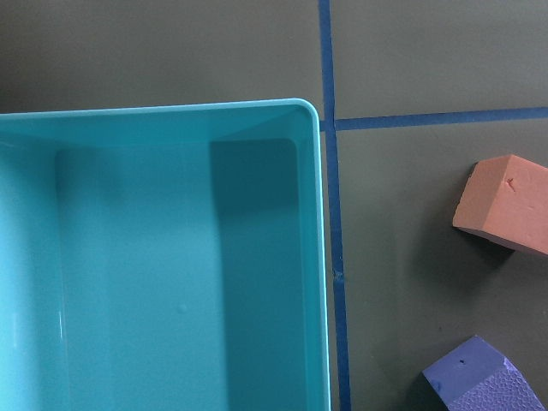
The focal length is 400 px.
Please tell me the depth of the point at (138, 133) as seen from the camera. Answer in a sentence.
The point at (138, 133) appears at a camera distance of 31.7cm.
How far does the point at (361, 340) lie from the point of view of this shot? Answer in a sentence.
In this image, the depth of the point at (361, 340) is roughly 36.3cm.
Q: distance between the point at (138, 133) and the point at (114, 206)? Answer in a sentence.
The segment joining the point at (138, 133) and the point at (114, 206) has a length of 8.4cm.
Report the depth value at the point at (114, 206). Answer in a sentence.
Looking through the camera, the point at (114, 206) is about 36.4cm away.
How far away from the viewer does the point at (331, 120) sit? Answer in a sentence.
Measured from the camera, the point at (331, 120) is 35.7cm away.
